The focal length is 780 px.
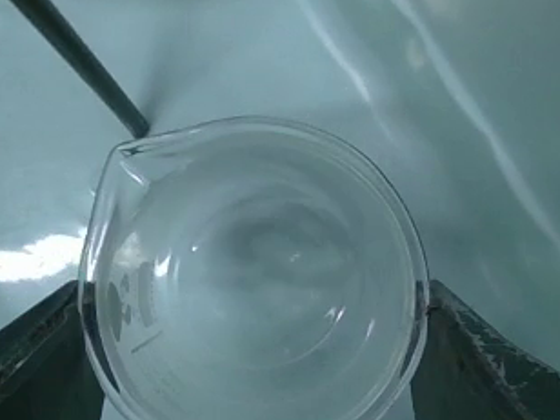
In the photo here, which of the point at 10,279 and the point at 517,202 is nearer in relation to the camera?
the point at 517,202

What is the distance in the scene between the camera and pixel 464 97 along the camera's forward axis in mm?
178

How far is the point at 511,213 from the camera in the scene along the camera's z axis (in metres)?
0.193

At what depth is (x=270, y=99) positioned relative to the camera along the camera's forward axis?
22.3 centimetres

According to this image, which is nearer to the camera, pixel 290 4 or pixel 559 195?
pixel 559 195

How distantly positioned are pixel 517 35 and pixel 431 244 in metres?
0.094

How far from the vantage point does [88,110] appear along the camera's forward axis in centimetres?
22.4

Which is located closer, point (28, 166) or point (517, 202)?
point (517, 202)

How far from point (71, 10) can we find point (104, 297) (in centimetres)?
11.4

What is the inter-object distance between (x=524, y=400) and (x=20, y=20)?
0.185 meters

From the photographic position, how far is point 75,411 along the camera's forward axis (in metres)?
0.120

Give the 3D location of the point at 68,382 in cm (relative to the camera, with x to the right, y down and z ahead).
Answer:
(-3.1, 2.5, 11.6)

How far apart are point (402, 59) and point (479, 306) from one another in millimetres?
75

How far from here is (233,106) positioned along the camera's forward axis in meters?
0.223

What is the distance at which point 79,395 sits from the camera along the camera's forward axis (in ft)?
0.404

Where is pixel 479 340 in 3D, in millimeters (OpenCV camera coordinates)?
(28, 18, 109)

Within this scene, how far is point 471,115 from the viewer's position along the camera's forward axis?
180 mm
